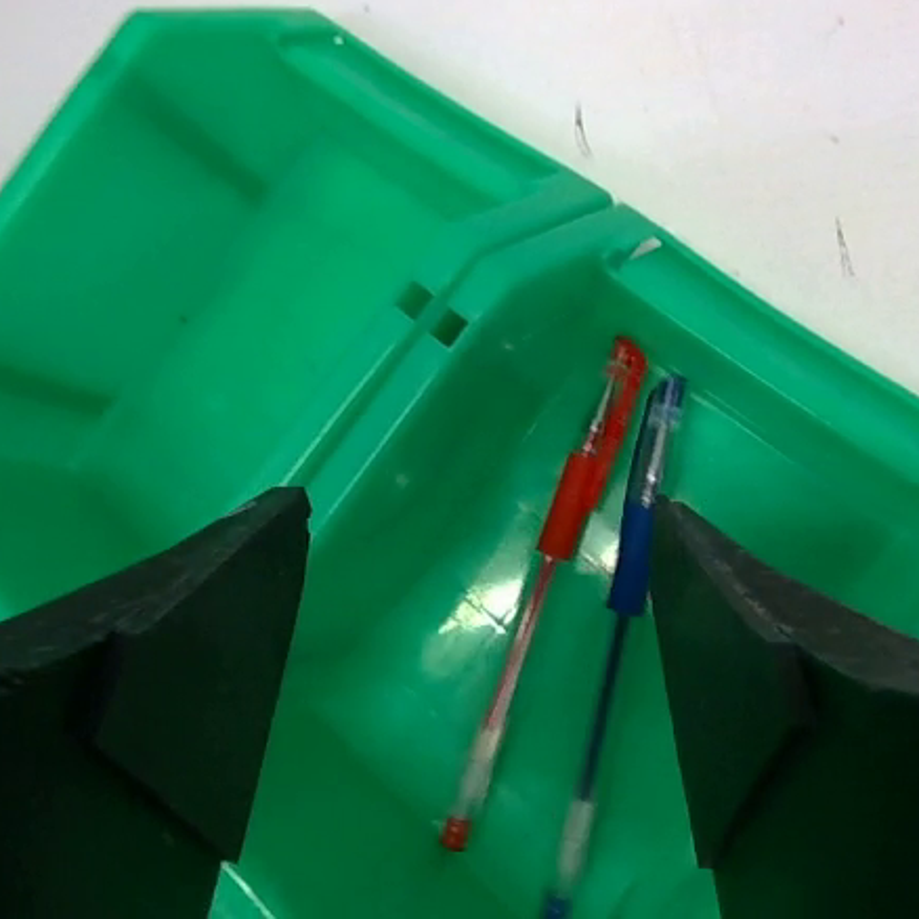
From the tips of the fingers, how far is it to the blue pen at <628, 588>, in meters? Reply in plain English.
From the end effector fingertips to the blue pen at <628, 588> it is 0.088 meters.

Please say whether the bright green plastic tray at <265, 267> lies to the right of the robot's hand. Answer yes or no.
no

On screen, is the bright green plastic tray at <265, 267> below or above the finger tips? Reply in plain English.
The bright green plastic tray at <265, 267> appears above the finger tips in the photo.

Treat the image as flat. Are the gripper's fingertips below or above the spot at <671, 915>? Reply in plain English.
In the image, the gripper's fingertips are above the spot at <671, 915>.

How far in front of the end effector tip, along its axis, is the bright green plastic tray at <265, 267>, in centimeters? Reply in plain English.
The forward offset of the bright green plastic tray at <265, 267> from the gripper's fingertips along the tool axis is 13.3 centimeters.

